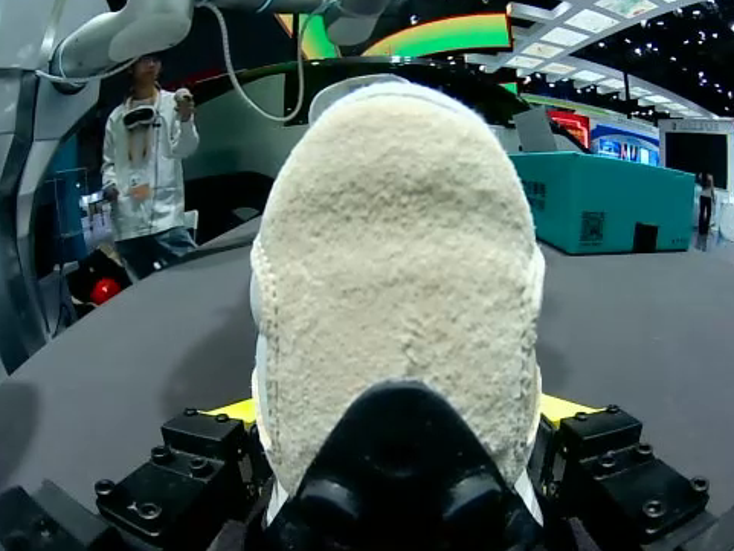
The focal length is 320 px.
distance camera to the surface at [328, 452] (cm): 6
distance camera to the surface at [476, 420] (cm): 6
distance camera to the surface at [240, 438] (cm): 7
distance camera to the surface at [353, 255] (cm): 7
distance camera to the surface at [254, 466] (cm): 8
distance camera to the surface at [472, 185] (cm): 7
